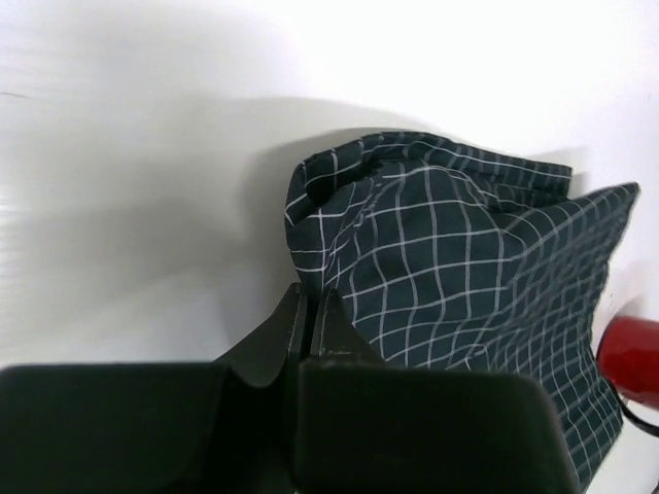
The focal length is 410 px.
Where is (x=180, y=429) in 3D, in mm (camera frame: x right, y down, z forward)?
(-13, 15, 34)

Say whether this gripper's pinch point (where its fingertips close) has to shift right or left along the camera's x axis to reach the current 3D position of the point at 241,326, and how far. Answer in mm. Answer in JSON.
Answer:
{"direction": "left", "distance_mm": 31}

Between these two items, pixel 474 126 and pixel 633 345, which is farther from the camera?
pixel 633 345

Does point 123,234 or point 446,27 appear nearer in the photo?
point 123,234

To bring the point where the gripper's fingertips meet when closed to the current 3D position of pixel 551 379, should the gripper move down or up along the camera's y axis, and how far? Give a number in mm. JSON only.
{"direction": "down", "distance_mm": 88}

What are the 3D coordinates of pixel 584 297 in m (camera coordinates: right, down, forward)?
(0.207, 0.038, 0.325)

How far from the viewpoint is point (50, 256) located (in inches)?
4.95

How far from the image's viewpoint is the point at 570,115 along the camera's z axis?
0.951 feet

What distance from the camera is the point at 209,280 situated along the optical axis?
157mm

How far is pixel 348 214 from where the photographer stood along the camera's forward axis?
0.163m

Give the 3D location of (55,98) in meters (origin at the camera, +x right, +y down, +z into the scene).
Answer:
(-0.082, -0.045, 0.119)

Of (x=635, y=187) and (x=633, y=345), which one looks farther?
(x=633, y=345)

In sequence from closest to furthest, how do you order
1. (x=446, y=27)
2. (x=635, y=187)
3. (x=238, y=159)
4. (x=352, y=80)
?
1. (x=238, y=159)
2. (x=352, y=80)
3. (x=446, y=27)
4. (x=635, y=187)

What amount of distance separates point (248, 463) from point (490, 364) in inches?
9.57

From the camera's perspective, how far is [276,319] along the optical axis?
0.108 metres

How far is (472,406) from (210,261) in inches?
5.36

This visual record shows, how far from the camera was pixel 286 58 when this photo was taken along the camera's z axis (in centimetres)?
15.7

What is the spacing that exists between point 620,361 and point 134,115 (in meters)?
0.465

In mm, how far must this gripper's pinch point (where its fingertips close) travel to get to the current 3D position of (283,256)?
31

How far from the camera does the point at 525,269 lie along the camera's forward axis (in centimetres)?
22.3

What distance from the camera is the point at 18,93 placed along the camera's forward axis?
4.48 inches

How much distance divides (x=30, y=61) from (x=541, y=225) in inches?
9.39

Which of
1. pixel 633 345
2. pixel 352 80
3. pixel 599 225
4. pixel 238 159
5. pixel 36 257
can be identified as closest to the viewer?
pixel 36 257

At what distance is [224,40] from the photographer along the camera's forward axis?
14.3cm

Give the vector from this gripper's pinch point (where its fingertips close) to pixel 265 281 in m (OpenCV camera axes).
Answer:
(-0.021, -0.004, 0.021)

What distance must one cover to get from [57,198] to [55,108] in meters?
0.027
